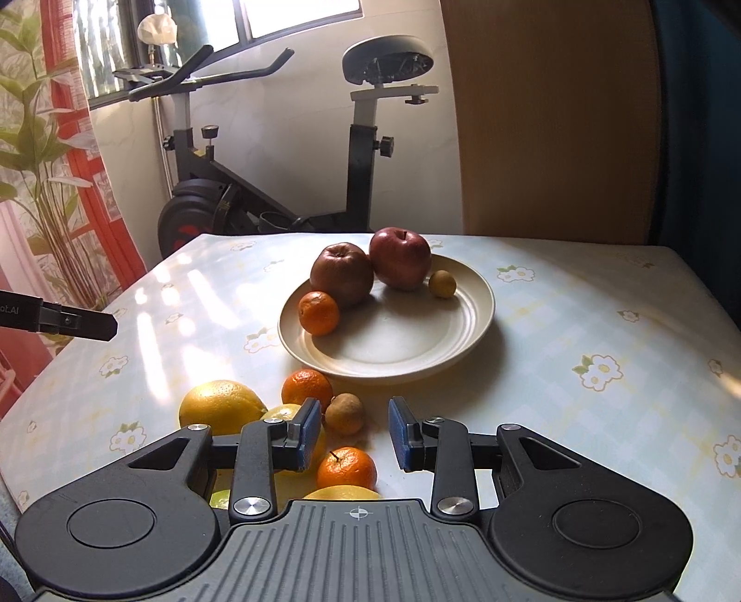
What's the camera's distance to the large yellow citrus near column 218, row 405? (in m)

0.209 m

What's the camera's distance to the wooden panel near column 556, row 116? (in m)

0.343 m

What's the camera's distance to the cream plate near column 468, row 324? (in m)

0.293 m

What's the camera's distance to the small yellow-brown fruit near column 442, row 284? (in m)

0.327 m

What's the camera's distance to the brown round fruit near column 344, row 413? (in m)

0.225 m

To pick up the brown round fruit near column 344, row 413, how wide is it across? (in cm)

2.8 cm

